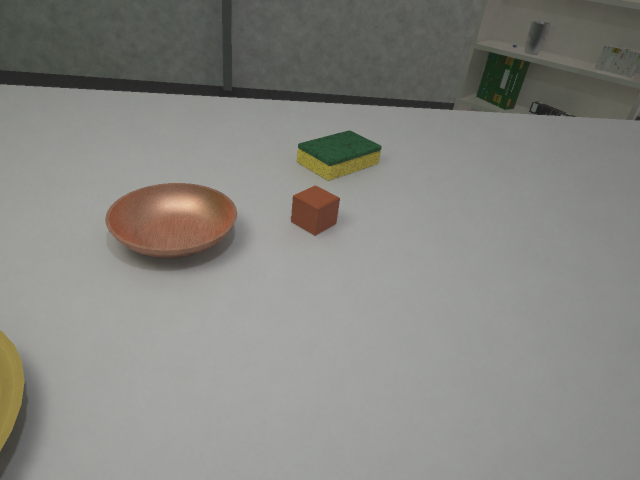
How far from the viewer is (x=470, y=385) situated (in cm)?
31.7

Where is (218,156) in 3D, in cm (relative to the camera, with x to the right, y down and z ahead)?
(-12.6, -10.4, 56.7)

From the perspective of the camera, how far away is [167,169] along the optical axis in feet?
1.726

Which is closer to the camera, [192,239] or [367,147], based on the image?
[192,239]

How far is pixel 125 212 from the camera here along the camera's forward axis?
41.6 centimetres

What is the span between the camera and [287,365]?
314 mm

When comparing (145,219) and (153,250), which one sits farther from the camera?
(145,219)

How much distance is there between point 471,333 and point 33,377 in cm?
30.8

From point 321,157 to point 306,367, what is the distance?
0.949 ft

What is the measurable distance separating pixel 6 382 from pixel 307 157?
383 millimetres

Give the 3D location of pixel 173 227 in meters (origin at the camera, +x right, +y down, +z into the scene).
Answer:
(-0.137, -0.012, 0.427)

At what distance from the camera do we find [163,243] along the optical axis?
1.329ft

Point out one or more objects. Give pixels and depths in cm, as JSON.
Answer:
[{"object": "cube", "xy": [315, 210], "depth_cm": 43.0}, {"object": "bowl", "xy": [171, 219], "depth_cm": 43.7}]

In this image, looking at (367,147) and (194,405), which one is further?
(367,147)

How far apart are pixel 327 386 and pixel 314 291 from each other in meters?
0.094

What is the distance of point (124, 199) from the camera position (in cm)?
41.8

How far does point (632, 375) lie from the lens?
340 mm

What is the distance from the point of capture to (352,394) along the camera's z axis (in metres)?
0.300
